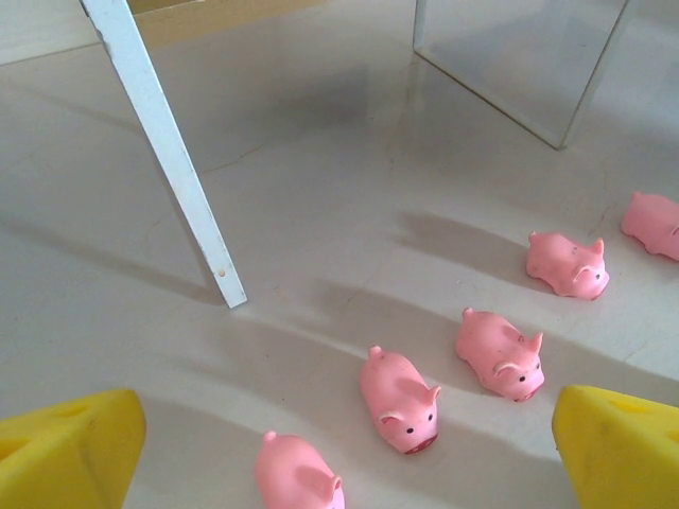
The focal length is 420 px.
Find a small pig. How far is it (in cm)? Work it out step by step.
Location: (399, 400)
Edge pixels: (362, 371), (437, 434)
Apparent size = √((437 - 362)² + (434 - 371)²) = 98 px
True size ≈ 4.4 cm
Depth = focal length · true size / apparent size = 420 · 4.4 / 98 = 18.9 cm
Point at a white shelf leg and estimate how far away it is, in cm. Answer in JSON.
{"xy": [111, 18], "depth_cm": 12.8}
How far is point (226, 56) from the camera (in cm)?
45.0
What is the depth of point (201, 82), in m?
0.418
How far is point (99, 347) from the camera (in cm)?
23.6
